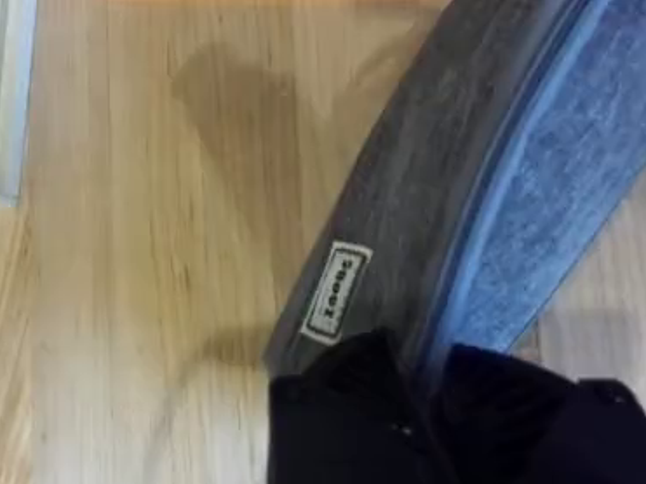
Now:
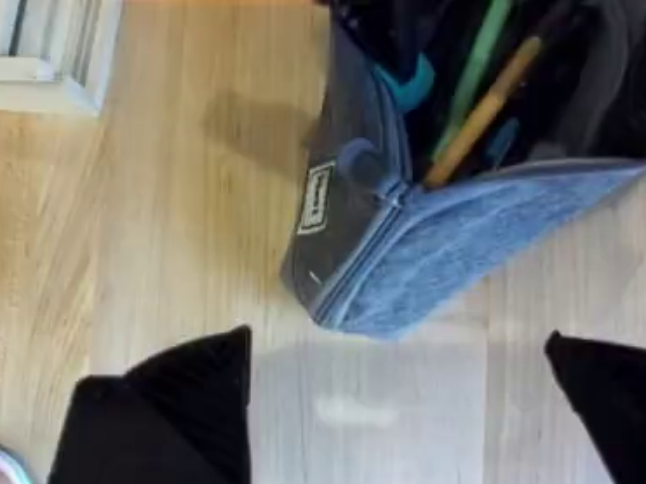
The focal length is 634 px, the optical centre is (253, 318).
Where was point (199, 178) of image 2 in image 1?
[147, 275]
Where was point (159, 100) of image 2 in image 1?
[87, 178]
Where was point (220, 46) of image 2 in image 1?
[156, 103]
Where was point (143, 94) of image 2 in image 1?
[67, 173]
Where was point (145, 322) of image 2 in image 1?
[99, 468]
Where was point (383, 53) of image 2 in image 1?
moved
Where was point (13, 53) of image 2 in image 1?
out of view
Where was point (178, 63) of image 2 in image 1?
[106, 130]
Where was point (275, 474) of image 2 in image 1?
out of view
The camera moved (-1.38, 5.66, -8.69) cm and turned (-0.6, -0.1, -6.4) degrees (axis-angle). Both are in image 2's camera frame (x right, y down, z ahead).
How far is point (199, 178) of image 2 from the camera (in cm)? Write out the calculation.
Same point in image 1: (147, 275)
Lens distortion: small
Without the rotation = (147, 275) rotated by (0.6, 0.1, 6.4) degrees = (154, 257)
Parallax in y = 257 − 178 = 79 px
Pixels from centre = 257 − 318 = -61 px
Depth = (focal length × move down − pixels from centre × move ahead) ÷ parallax = (634 × 5.66 − (-61) × (-8.69)) ÷ 79 = (3588.44 − 530.09) ÷ 79 = 3058.35 ÷ 79 = 38.7 cm
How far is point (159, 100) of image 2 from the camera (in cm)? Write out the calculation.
Same point in image 1: (87, 178)
Lens distortion: small
Without the rotation = (87, 178) rotated by (0.6, 0.1, 6.4) degrees = (105, 153)
Parallax in x = 105 − 159 = -54 px
Pixels from centre = 105 − 253 = -148 px
Depth = (focal length × move right − pixels from centre × move ahead) ÷ parallax = (634 × (-1.38) − (-148) × (-8.69)) ÷ (-54) = (-874.92 − 1286.12) ÷ (-54) = -2161.04 ÷ (-54) = 40.0 cm
